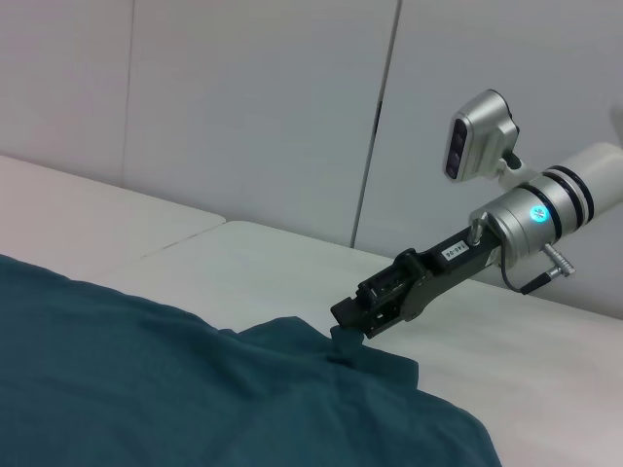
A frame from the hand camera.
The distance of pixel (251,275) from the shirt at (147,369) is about 0.248 m.
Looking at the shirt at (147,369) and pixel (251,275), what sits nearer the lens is the shirt at (147,369).
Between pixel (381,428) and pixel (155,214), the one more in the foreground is pixel (381,428).
